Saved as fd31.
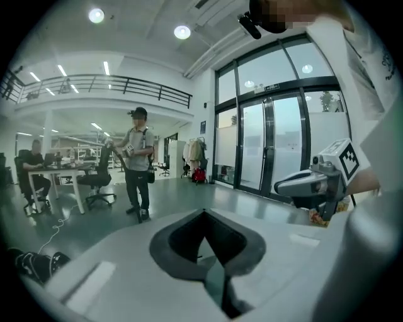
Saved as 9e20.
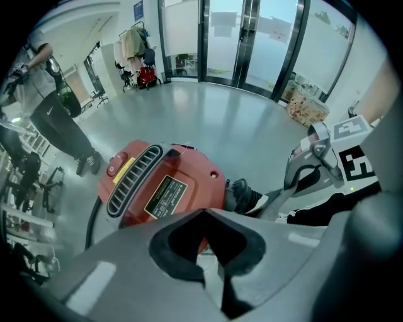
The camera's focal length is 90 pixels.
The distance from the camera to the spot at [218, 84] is 1.58 metres.
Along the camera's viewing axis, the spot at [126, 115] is 1.02 metres out.
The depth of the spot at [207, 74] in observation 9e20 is 1.52 metres.
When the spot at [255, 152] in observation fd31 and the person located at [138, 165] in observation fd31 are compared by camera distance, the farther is the spot at [255, 152] in observation fd31.
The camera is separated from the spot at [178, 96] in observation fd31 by 3.31 metres.
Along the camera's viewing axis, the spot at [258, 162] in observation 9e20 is 0.63 metres out.
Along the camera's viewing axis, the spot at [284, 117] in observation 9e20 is 1.03 metres out.
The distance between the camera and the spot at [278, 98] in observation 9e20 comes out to 1.26 metres.
